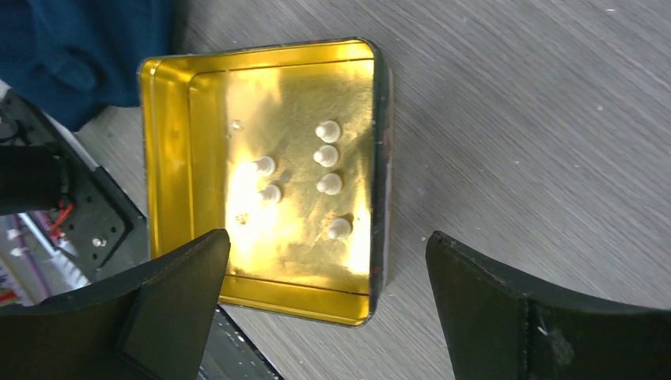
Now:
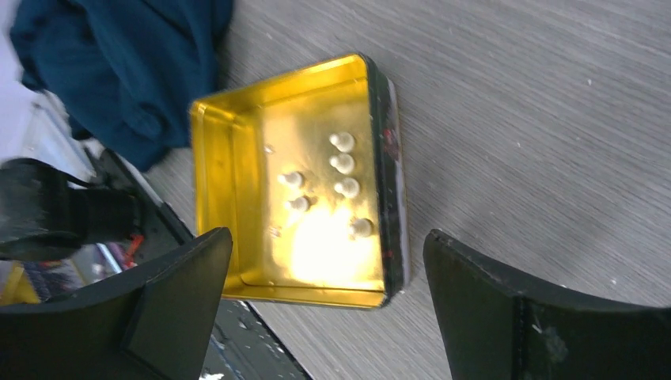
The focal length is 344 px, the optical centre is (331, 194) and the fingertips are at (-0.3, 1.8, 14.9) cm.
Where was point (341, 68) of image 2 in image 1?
[337, 48]
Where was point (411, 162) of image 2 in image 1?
[400, 163]
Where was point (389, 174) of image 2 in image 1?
[382, 180]
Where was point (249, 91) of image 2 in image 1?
[218, 56]
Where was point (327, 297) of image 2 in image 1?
[301, 303]
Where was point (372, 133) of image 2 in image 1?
[369, 134]
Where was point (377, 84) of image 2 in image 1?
[382, 82]
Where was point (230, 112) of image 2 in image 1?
[188, 72]
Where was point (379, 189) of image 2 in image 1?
[372, 195]
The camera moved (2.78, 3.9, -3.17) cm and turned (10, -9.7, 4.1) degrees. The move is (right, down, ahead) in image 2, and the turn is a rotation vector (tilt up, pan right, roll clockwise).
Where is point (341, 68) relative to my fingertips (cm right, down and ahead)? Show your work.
In image 1: (337, 48)
Lens distortion: small
With the camera's turn undone = (337, 48) rotated by (-10, 9.7, -4.1) degrees = (386, 111)
Parallax in x = 386 - 341 = 45 px
Pixels from centre = 386 - 331 = 55 px
Depth = (focal length * move right - pixels from centre * move ahead) / parallax = (344 * 2.78 - 55 * (-3.17)) / 45 = (956.32 - (-174.35)) / 45 = 1130.67 / 45 = 25.1 cm
Right of the camera = (x - centre x) * depth / focal length = (341 - 331) * 25.1 / 344 = 0.7 cm
Down from the camera = (y - centre y) * depth / focal length = (68 - 194) * 25.1 / 344 = -9.2 cm
From the fingertips = (right, down, depth) - fingertips = (0.7, -9.2, 25.1) - (-0.3, 1.8, 14.9) = (1.0, -11.0, 10.2) cm
Would closing now pinch that exact spot? no
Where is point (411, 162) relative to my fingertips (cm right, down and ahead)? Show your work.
In image 1: (400, 163)
Lens distortion: small
With the camera's turn undone = (400, 163) rotated by (-10, 9.7, -4.1) degrees = (463, 216)
Parallax in y = 216 - 162 = 54 px
Pixels from centre = 216 - 194 = 22 px
Depth = (focal length * move down - pixels from centre * move ahead) / parallax = (344 * 3.9 - 22 * (-3.17)) / 54 = (1341.6 - (-69.74)) / 54 = 1411.34 / 54 = 26.1 cm
Right of the camera = (x - centre x) * depth / focal length = (411 - 331) * 26.1 / 344 = 6.1 cm
Down from the camera = (y - centre y) * depth / focal length = (162 - 194) * 26.1 / 344 = -2.4 cm
From the fingertips = (right, down, depth) - fingertips = (6.1, -2.4, 26.1) - (-0.3, 1.8, 14.9) = (6.4, -4.2, 11.2) cm
Would closing now pinch that exact spot? no
